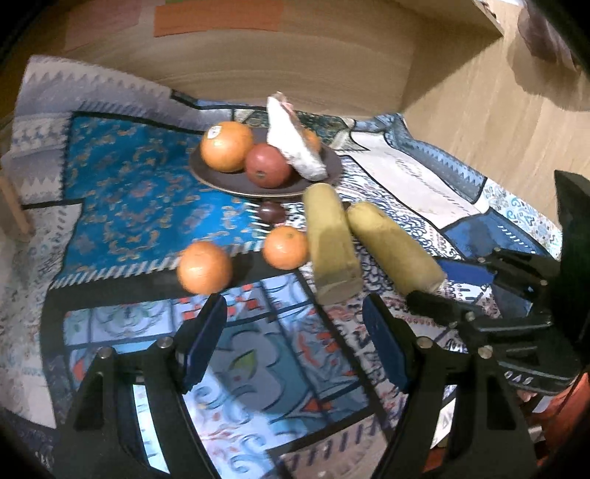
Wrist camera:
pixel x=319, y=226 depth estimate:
16.6 centimetres
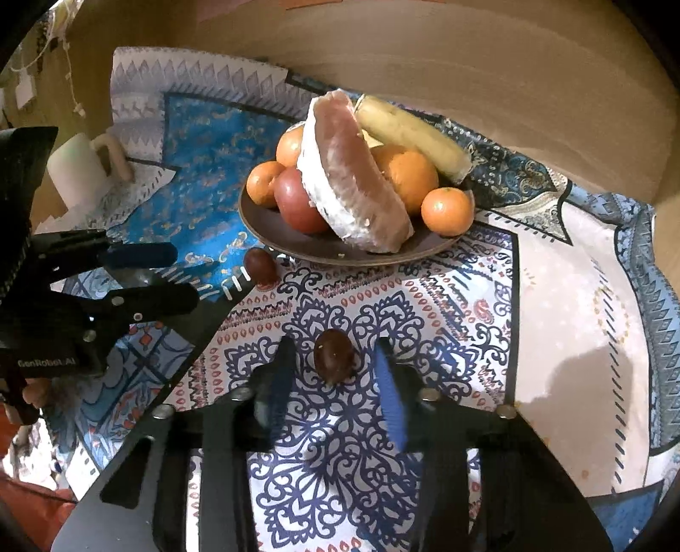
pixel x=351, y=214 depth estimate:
13.3 centimetres
